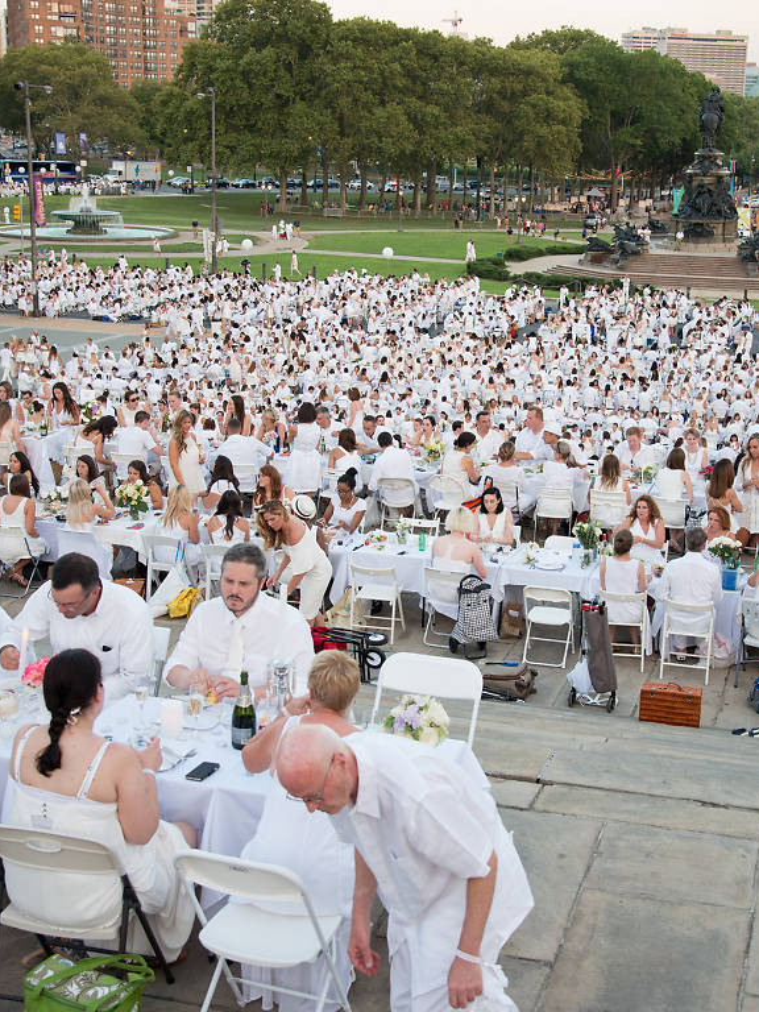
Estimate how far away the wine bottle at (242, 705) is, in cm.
529.3
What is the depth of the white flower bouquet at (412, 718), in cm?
471.1
